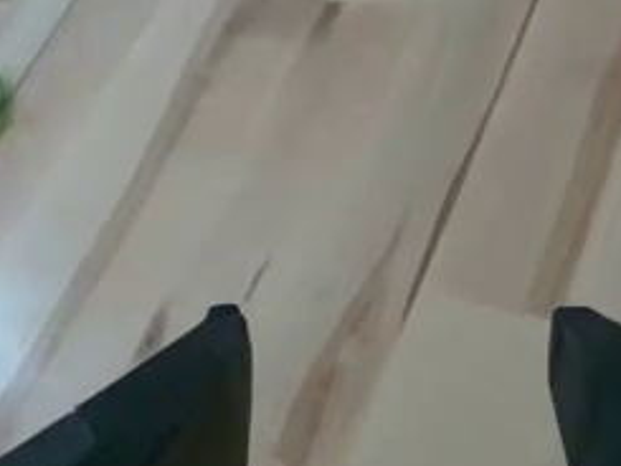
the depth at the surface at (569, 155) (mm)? 256 mm.
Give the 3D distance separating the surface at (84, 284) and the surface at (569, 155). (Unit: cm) 17.8 cm.
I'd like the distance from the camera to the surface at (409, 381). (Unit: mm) 240 mm.
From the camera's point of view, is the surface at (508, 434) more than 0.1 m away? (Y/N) Y.
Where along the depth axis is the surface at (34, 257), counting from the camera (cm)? 32.4 cm.
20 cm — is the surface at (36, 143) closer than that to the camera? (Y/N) N.
